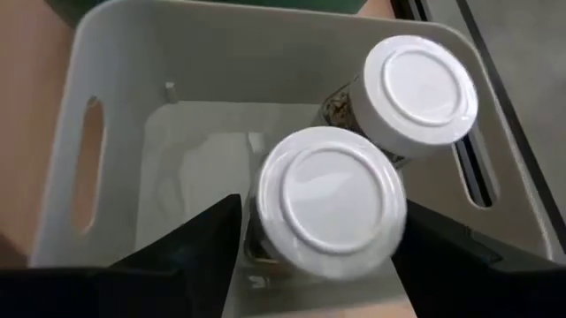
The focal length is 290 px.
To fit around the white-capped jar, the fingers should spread 4.3 centimetres.
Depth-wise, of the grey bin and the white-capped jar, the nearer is the white-capped jar.
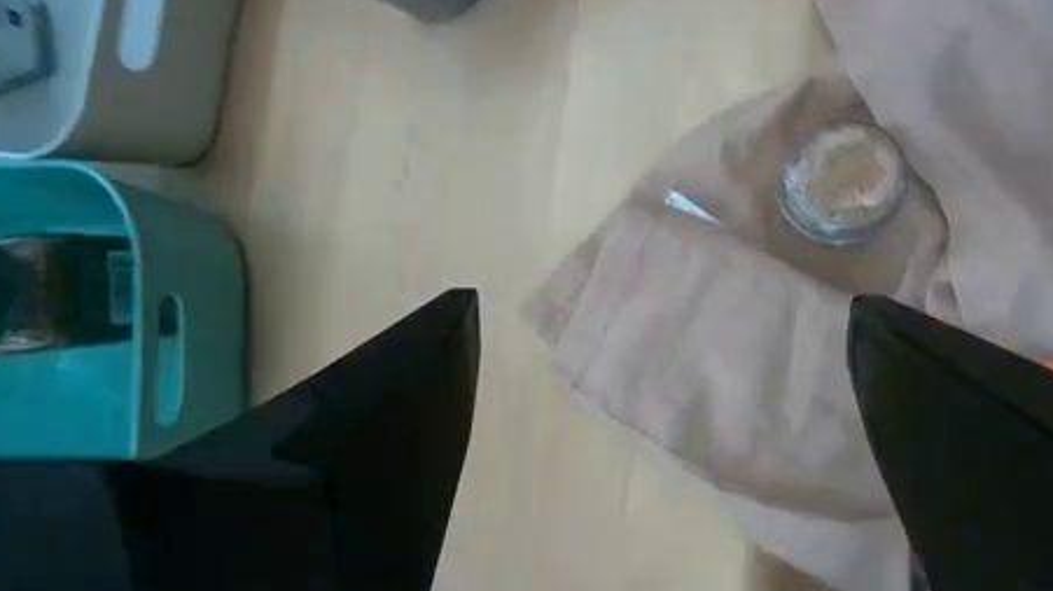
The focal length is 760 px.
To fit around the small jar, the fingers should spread 4.0 centimetres.
